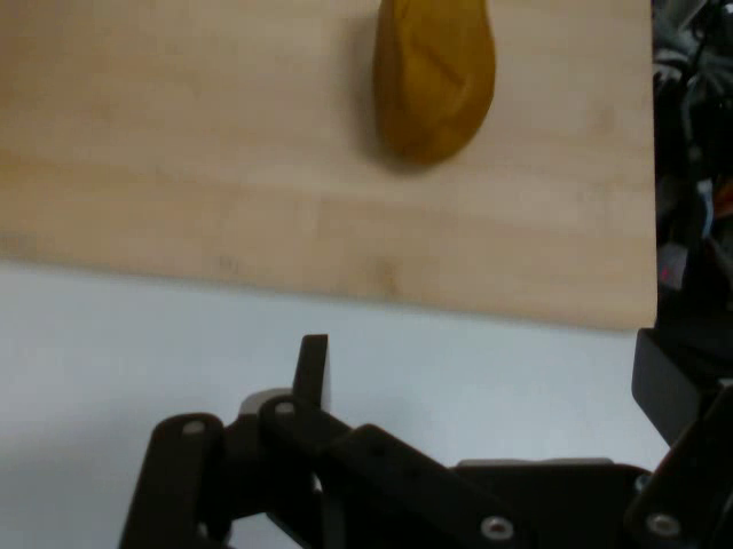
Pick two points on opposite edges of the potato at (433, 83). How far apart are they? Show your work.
Real size ~ 5.9 cm
Opposite edges: (372, 83), (494, 83)
Apparent size = 494 - 372 = 122 px
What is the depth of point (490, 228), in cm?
33.4
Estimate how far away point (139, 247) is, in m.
0.310
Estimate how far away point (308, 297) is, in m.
0.320
